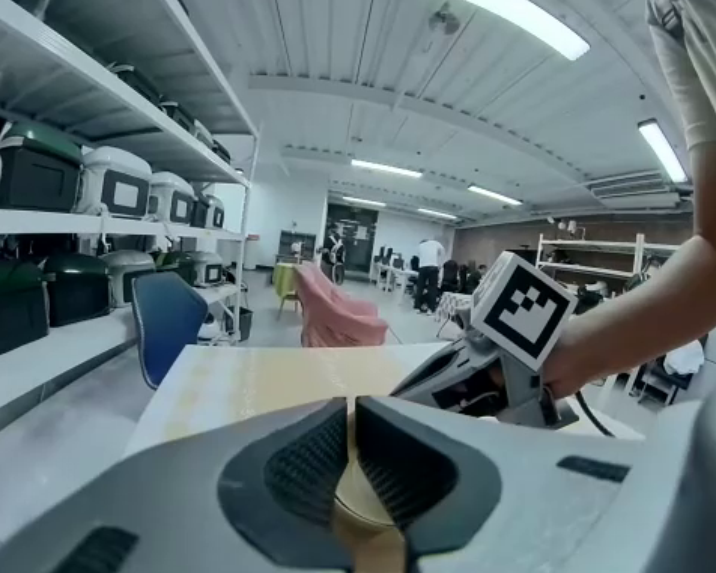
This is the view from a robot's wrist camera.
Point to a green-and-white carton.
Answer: Not visible
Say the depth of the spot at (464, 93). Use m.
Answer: 1.92 m
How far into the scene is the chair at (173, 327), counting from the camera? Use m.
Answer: 0.80 m
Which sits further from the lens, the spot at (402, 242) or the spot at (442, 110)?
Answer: The spot at (402, 242)
